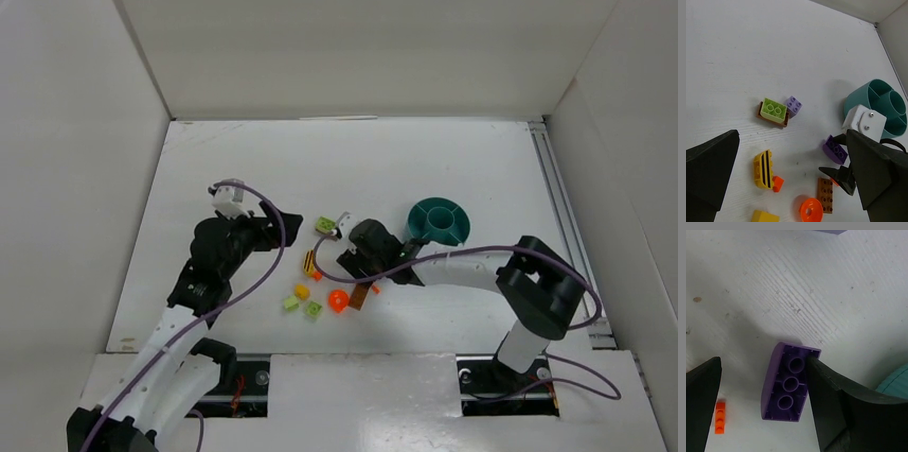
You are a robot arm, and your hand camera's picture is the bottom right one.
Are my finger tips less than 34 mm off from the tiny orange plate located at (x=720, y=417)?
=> No.
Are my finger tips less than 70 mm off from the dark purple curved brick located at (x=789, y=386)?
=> Yes.
